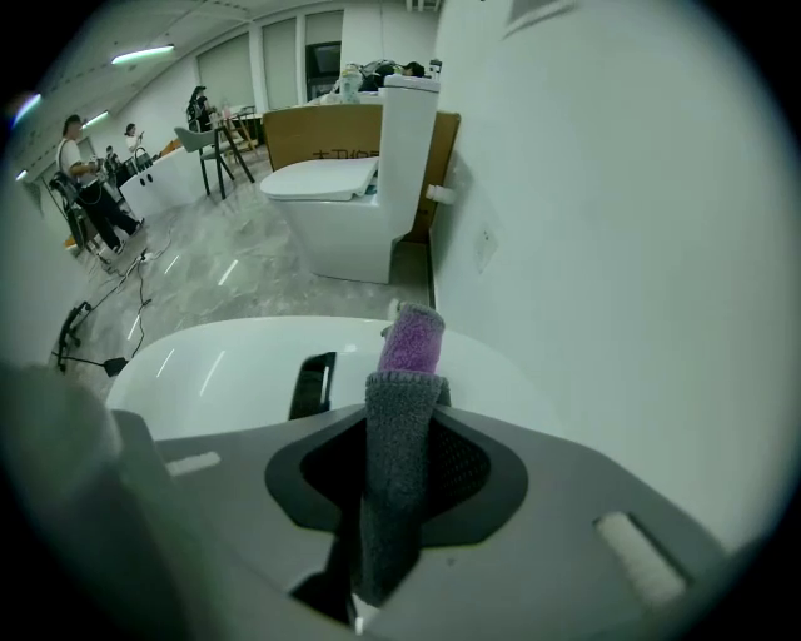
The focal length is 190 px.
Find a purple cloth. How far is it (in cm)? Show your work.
Location: (413, 343)
Opposite edges: (388, 335), (439, 348)
Apparent span = √((439 − 388)² + (348 − 335)²) = 53 px
Actual span ≈ 2.8 cm
Depth = focal length × actual span ÷ apparent span = 190 × 2.8 ÷ 53 = 10.0 cm
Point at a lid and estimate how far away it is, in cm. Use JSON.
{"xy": [313, 179], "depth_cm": 54.1}
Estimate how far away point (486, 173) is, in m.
0.37
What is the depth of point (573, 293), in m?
0.17
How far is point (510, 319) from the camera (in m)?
0.28
